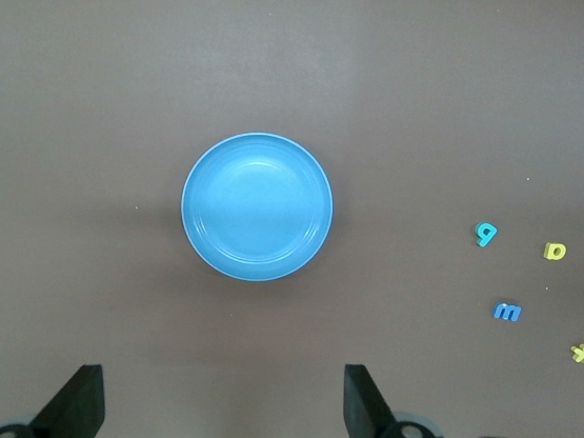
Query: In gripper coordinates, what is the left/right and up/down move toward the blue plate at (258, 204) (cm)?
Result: 2.0 to the right, 4.8 up
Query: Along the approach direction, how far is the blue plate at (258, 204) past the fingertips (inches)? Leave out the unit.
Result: 15.5
